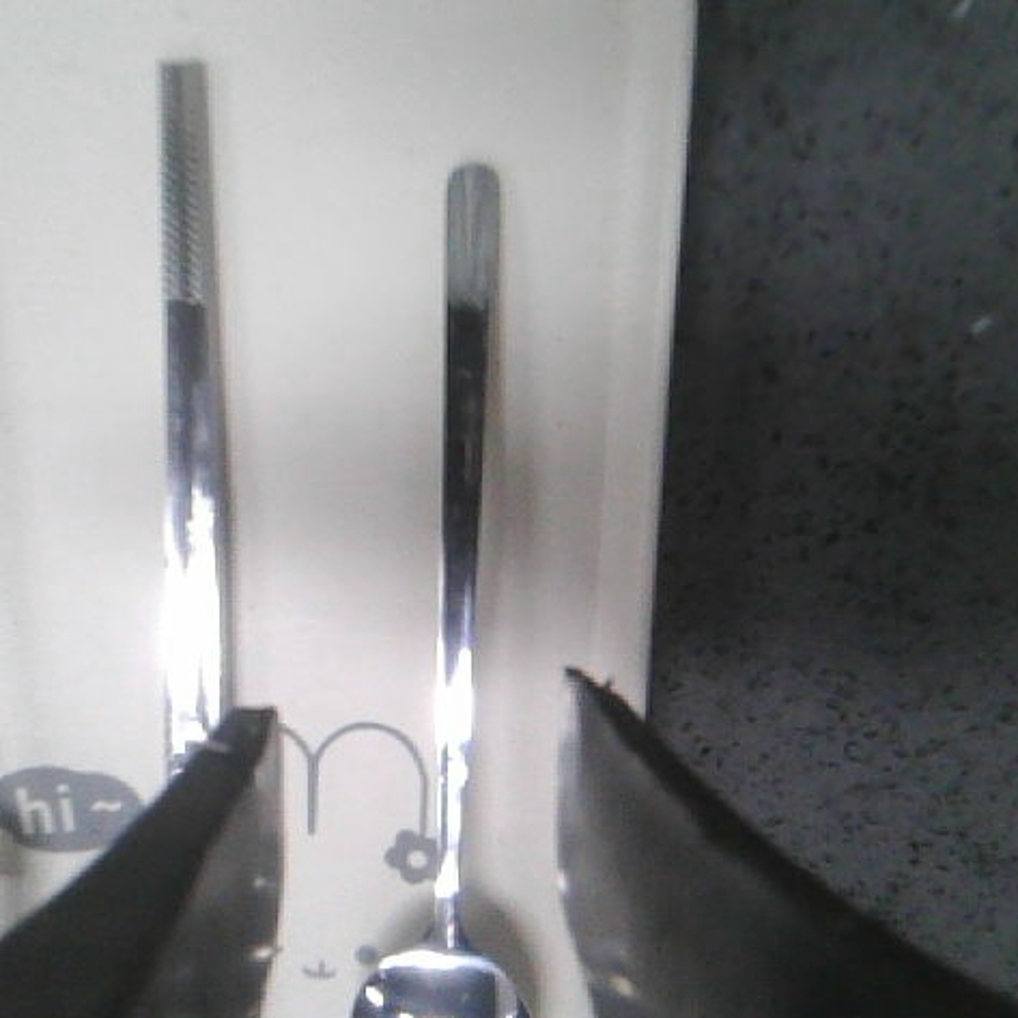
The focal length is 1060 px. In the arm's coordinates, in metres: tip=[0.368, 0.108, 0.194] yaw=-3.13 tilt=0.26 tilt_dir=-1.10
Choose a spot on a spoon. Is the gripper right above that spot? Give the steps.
Spoon: at (461, 541)
Going straight down, the gripper lands at: (481, 601)
Gap right in the picture ≈ -0.004 m
Gap up in the picture ≈ 0.012 m
Picture right, in the arm's axes = (cos(yaw), sin(yaw)) = (cos(-3.13), sin(-3.13)) = (-1.000, -0.012)
Picture up, in the arm's axes = (-sin(yaw), cos(yaw)) = (0.012, -1.000)
Move = gap right * picture right + gap up * picture up = -0.004 * (-1.000, -0.012) + 0.012 * (0.012, -1.000) = (0.004, -0.012) m
New position = tip + move = (0.368, 0.108) + (0.004, -0.012) = (0.372, 0.096) m
Distance to move = sqrt(0.004^2 + (-0.012)^2) = 0.013 m
Lined up (within 0.02 m)? 0.013 < 0.02, so yes
